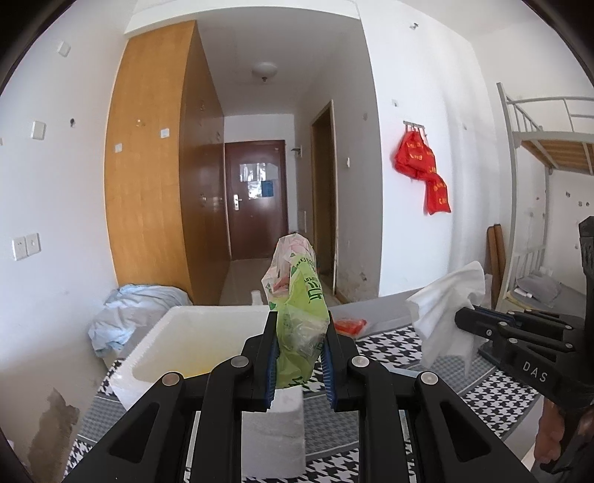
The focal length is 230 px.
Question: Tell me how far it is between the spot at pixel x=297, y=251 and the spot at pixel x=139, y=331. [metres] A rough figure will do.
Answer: about 0.6 m

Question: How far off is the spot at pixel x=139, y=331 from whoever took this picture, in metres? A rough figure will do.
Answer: about 0.5 m

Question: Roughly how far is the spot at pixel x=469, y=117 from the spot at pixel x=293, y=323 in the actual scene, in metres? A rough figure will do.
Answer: about 2.4 m

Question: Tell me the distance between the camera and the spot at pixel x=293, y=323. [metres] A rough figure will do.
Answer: about 0.1 m

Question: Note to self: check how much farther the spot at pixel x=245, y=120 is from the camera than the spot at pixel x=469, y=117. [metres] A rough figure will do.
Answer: about 2.0 m

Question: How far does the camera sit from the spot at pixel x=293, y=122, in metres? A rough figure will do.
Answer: about 3.5 m

